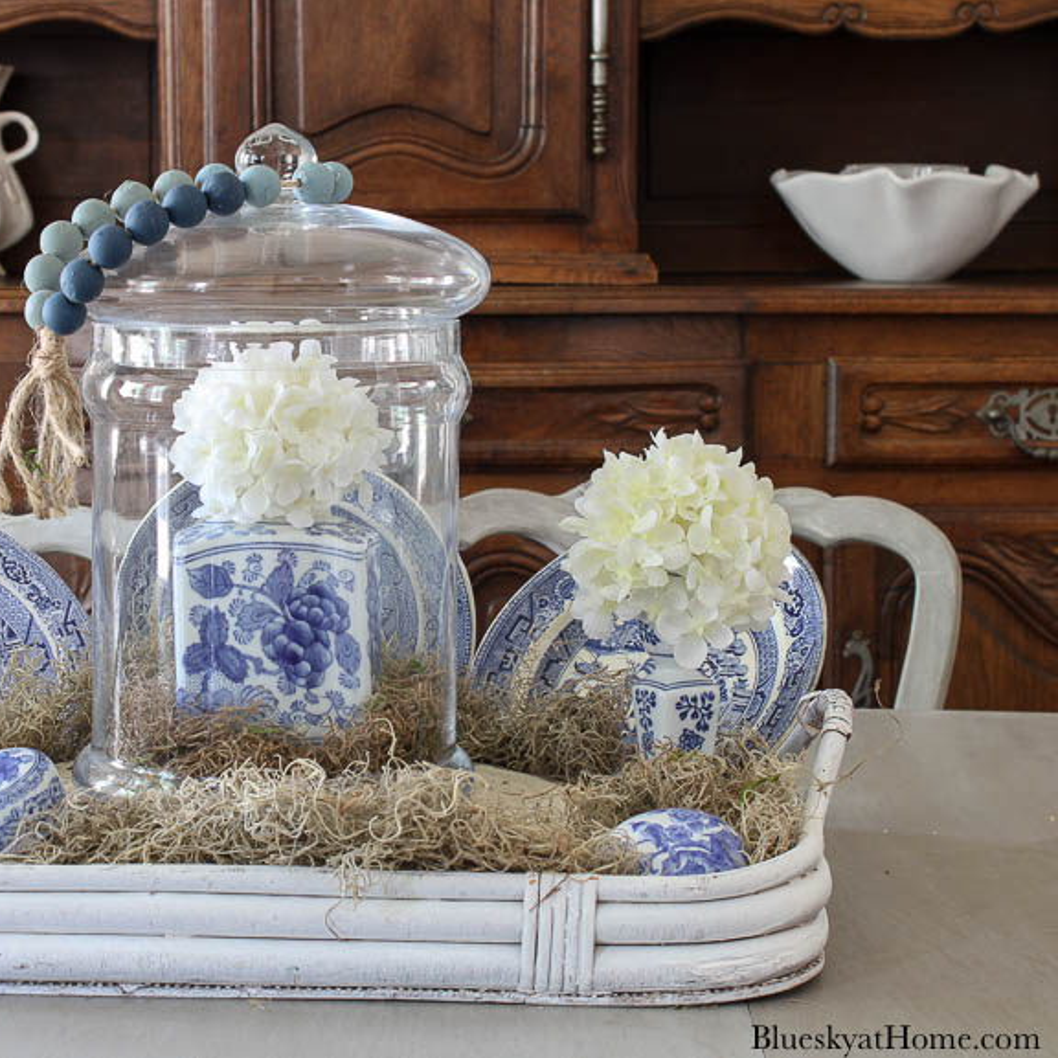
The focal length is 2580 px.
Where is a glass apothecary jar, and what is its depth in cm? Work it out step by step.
Pixel: (270, 472)
Edge pixels: (160, 776), (309, 147)
Size in pixels = sqrt((309 - 160)**2 + (776 - 147)**2) = 646 px
True size ~ 42.4 cm
Distance = focal length * true size / size in pixels = 2580 * 42.4 / 646 = 169.3 cm
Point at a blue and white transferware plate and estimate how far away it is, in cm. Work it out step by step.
Pixel: (735, 667)
Edge pixels: (482, 638), (820, 660)
Size in pixels = sqrt((820 - 482)**2 + (660 - 638)**2) = 339 px
True size ~ 24.6 cm
Distance = focal length * true size / size in pixels = 2580 * 24.6 / 339 = 187.2 cm
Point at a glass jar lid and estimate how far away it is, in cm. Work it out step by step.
Pixel: (296, 263)
Edge pixels: (105, 281), (483, 259)
Size in pixels = sqrt((483 - 105)**2 + (281 - 259)**2) = 379 px
True size ~ 25.1 cm
Distance = focal length * true size / size in pixels = 2580 * 25.1 / 379 = 170.9 cm
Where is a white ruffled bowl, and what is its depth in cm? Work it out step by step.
Pixel: (904, 215)
Edge pixels: (794, 215), (1025, 202)
Size in pixels = sqrt((1025 - 794)**2 + (215 - 202)**2) = 231 px
True size ~ 27.3 cm
Distance = focal length * true size / size in pixels = 2580 * 27.3 / 231 = 304.9 cm
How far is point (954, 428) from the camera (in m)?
2.918
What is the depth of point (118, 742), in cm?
169.2
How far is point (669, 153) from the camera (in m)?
3.453
